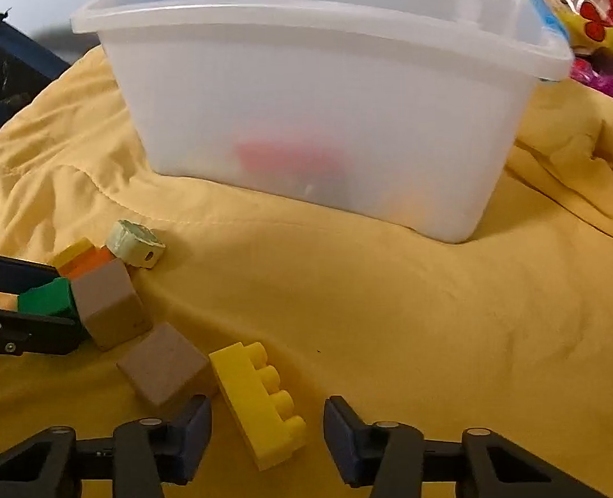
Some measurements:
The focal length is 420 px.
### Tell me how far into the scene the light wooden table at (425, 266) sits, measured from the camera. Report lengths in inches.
no light wooden table visible

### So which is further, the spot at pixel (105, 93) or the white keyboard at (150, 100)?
no white keyboard in this image

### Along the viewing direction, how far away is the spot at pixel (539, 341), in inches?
approximately 7.6 inches

